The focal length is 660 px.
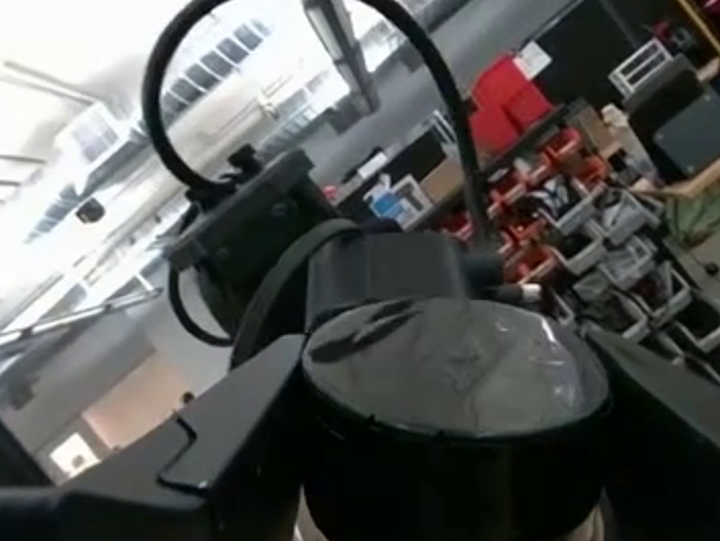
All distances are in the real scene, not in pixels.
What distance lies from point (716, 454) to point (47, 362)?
532.7 centimetres

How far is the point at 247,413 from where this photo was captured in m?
0.08

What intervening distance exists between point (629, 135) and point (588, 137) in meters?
0.15

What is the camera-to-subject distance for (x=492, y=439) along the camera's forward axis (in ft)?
0.25

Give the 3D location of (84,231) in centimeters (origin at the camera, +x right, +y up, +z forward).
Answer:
(-188.8, 26.9, 456.6)

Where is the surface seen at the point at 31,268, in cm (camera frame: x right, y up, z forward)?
(-223.2, 1.7, 453.7)

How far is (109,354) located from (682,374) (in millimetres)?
5211

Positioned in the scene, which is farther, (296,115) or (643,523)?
(296,115)

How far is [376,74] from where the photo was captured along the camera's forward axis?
4.74 metres

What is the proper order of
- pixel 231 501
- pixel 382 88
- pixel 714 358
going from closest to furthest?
pixel 231 501 < pixel 714 358 < pixel 382 88

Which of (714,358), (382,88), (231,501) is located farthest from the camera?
(382,88)

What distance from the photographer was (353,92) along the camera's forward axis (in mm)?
4746

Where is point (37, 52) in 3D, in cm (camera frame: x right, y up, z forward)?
(-170.4, 115.6, 348.1)

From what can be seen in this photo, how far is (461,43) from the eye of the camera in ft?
15.19

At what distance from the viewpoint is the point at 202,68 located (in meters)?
4.28

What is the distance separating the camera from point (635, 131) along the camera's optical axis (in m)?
2.13

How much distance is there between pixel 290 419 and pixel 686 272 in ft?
7.95

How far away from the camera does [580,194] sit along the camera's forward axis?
2162 millimetres

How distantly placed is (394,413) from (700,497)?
0.04 meters

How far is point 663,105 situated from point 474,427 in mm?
2312

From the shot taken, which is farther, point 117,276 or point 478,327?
point 117,276

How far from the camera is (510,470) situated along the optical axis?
0.249 feet

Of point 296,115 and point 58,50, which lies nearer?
point 58,50
